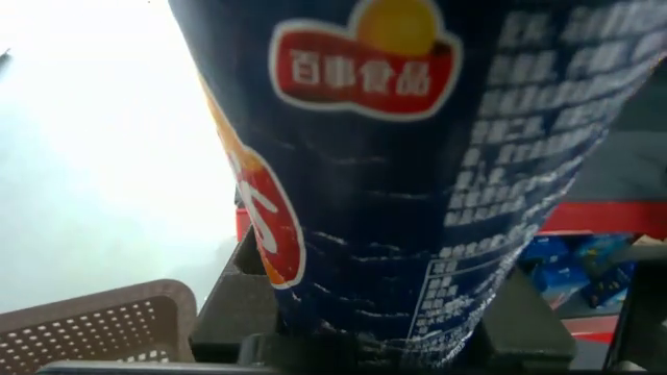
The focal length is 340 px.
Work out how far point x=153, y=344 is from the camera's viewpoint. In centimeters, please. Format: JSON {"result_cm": 35.9}
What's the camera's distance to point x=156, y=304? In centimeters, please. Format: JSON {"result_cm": 32.7}
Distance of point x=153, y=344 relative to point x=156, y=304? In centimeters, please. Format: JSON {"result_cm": 6.5}
